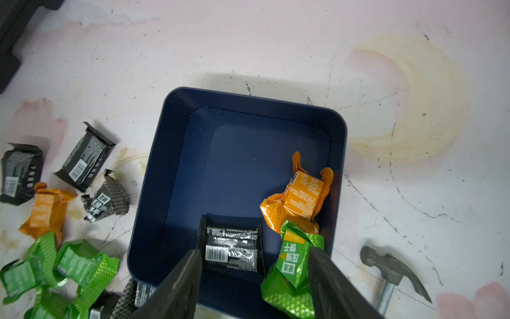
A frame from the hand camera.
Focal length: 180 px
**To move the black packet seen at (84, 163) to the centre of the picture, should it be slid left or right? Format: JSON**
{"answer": "right"}

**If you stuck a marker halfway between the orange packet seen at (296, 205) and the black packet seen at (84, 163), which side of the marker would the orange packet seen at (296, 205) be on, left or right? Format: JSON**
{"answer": "right"}

